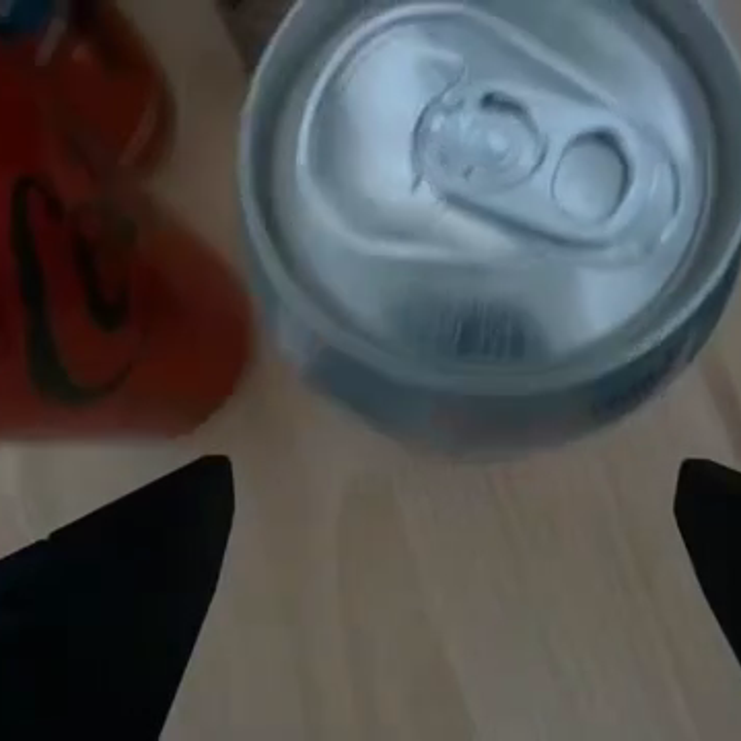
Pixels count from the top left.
- Suppose the camera faces due south. Is the red can located at column 50, row 268 on the east or west side of the silver-topped pink can located at column 499, row 186?
- East
- Once the picture is given a quarter turn to the right, is the silver-topped pink can located at column 499, row 186 positioned higher or lower than the red can located at column 50, row 268?
- Lower
